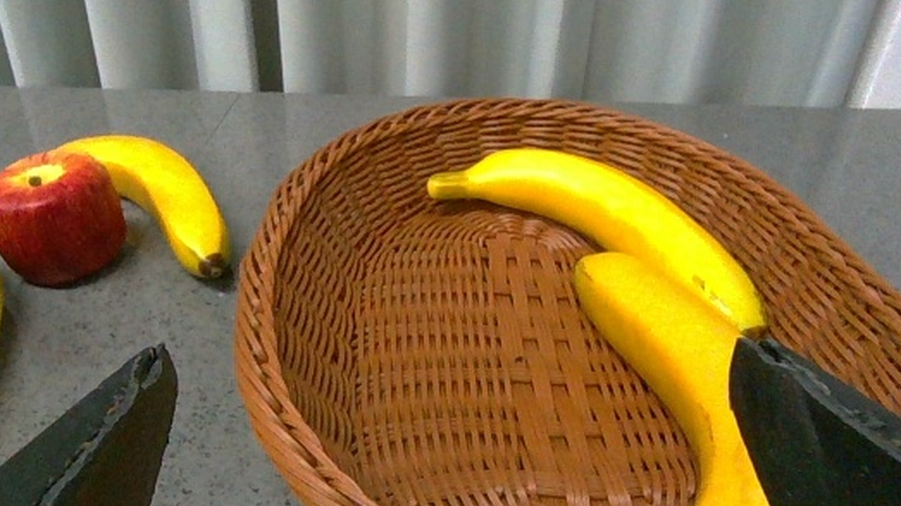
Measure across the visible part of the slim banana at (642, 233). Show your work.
Real size ≈ 15.8 cm
Endpoints: (477, 162), (749, 279)
Size in pixels = √((749 − 477)² + (279 − 162)²) = 296 px
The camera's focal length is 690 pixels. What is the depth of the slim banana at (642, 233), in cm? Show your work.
Distance = focal length × real size ÷ size in pixels = 690 × 15.8 ÷ 296 = 36.8 cm
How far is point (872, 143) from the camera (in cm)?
53.8
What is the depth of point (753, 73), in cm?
62.4
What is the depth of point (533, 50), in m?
0.625
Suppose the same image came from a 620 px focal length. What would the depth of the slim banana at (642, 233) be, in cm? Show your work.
Distance = focal length × real size ÷ size in pixels = 620 × 15.8 ÷ 296 = 33.1 cm
